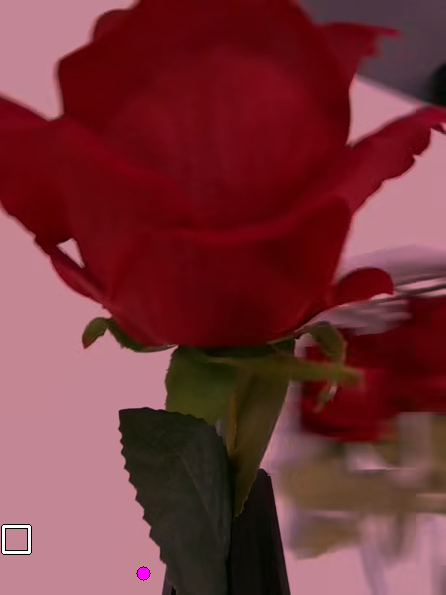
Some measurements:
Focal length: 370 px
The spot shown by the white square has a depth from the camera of 20.3 centimetres.
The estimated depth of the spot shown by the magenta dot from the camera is 22.6 centimetres.
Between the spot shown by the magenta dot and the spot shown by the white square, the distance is 7.9 centimetres.
